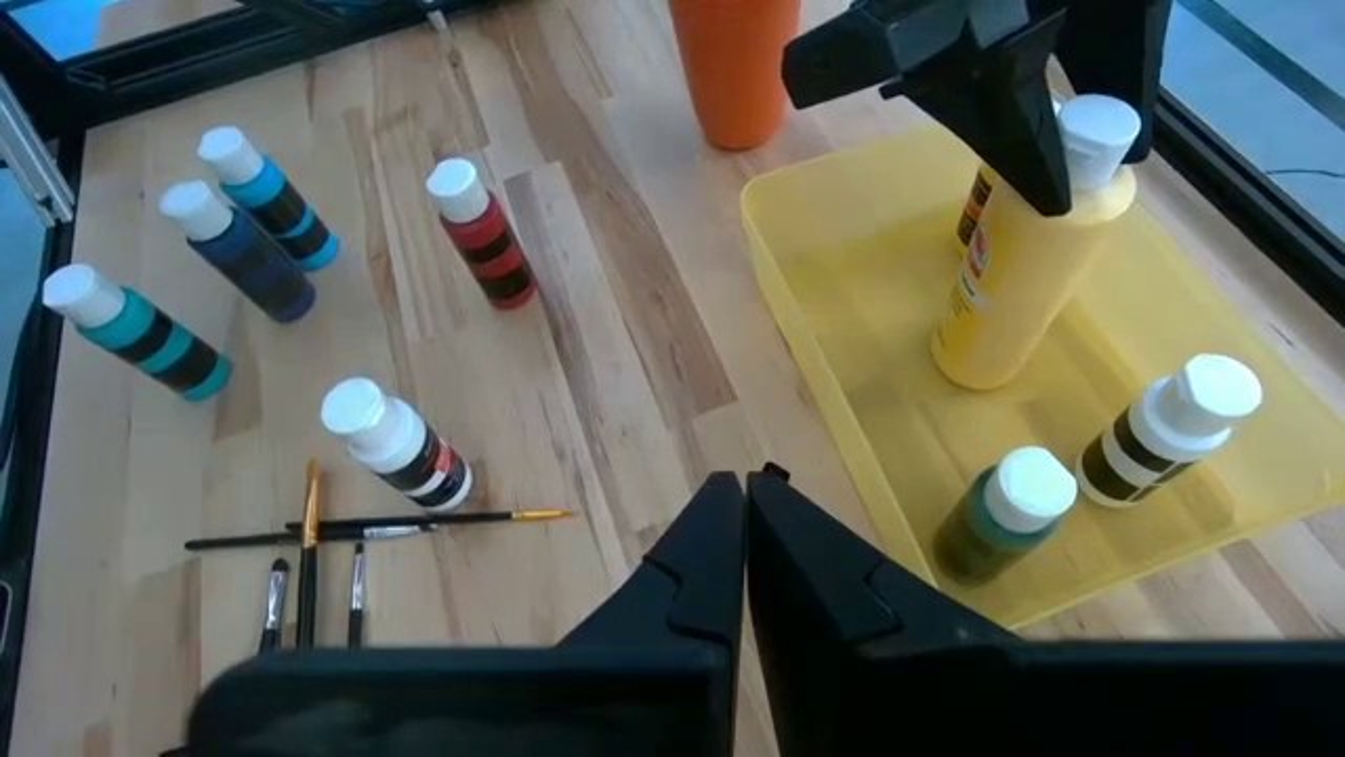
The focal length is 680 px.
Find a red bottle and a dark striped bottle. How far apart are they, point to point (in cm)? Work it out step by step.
Red bottle: pixel (473, 219), depth ~ 36.5 cm
Dark striped bottle: pixel (114, 316), depth ~ 35.9 cm
Gap across the image ~ 19.8 cm
Depth gap = 36.5 - 35.9 = 0.6 cm
Distance = sqrt(gap across the image**2 + depth gap**2) = sqrt(19.8**2 + 0.6**2) = 19.8 cm
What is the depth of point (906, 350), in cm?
39.0
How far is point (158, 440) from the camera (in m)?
0.412
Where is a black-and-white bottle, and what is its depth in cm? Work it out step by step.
Position in the image: (1173, 427)
Edge pixels: (1143, 396), (1190, 466)
Apparent span = sqrt((1190 - 1143)**2 + (466 - 396)**2) = 84 px
Real span ~ 3.3 cm
Distance from the camera = focal length * real span / apparent span = 680 * 3.3 / 84 = 26.7 cm
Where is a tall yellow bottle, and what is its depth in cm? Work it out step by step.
Position in the image: (1035, 251)
Edge pixels: (986, 205), (1082, 272)
Apparent span = sqrt((1082 - 986)**2 + (272 - 205)**2) = 117 px
Real span ~ 4.8 cm
Distance from the camera = focal length * real span / apparent span = 680 * 4.8 / 117 = 27.9 cm
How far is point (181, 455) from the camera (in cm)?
40.6
